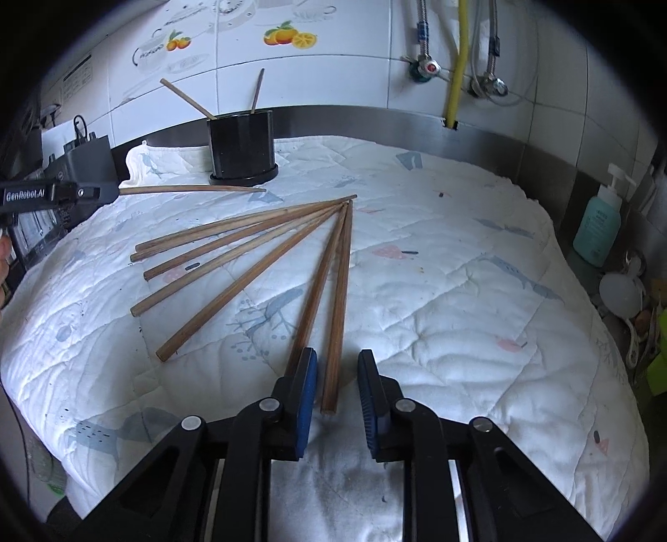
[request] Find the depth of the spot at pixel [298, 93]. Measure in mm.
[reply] That's 368 millimetres.
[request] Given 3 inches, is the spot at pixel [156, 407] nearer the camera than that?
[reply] No
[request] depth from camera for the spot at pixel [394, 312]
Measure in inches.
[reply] Looks like 6.0 inches.
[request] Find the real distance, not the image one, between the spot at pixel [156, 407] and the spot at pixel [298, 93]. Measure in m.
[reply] Roughly 0.501 metres in a straight line.
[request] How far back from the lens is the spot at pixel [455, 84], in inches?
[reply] It's roughly 12.4 inches from the lens.
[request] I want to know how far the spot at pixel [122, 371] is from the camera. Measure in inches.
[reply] That's 4.3 inches.
